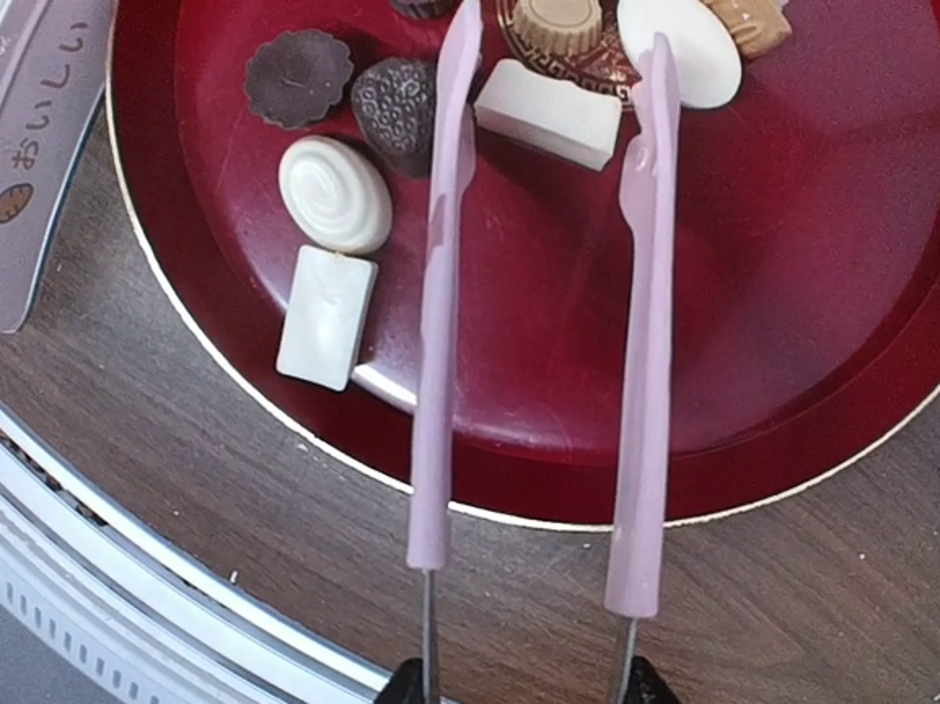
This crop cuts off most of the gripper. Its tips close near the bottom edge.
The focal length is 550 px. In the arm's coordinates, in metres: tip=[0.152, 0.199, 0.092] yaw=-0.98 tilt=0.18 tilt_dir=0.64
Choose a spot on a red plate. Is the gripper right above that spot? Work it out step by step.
Red plate: pixel (854, 199)
Where the gripper would land: (525, 536)
Error right in the picture ≈ 0.108 m
Error up in the picture ≈ 0.095 m
Picture right, in the arm's axes = (cos(yaw), sin(yaw)) = (cos(-0.98), sin(-0.98)) = (0.557, -0.830)
Picture up, in the arm's axes = (-sin(yaw), cos(yaw)) = (0.830, 0.557)
Move = error right · picture right + error up · picture up = 0.108 · (0.557, -0.830) + 0.095 · (0.830, 0.557) = (0.139, -0.037) m
Target = tip + move = (0.152, 0.199) + (0.139, -0.037) = (0.291, 0.162) m
Distance to move = √(0.139² + (-0.037)²) = 0.144 m
Lined up (within 0.02 m)? 0.144 ≥ 0.02, so no
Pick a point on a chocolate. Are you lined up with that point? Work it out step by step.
Chocolate: pixel (300, 72)
Where the gripper would land: (525, 536)
Error right in the picture ≈ -0.055 m
Error up in the picture ≈ 0.127 m
Picture right, in the arm's axes = (cos(yaw), sin(yaw)) = (cos(-0.98), sin(-0.98)) = (0.557, -0.830)
Picture up, in the arm's axes = (-sin(yaw), cos(yaw)) = (0.830, 0.557)
Move = error right · picture right + error up · picture up = -0.055 · (0.557, -0.830) + 0.127 · (0.830, 0.557) = (0.075, 0.116) m
Target = tip + move = (0.152, 0.199) + (0.075, 0.116) = (0.227, 0.315) m
Distance to move = √(0.075² + 0.116²) = 0.138 m
Lined up (within 0.02 m)? 0.138 ≥ 0.02, so no
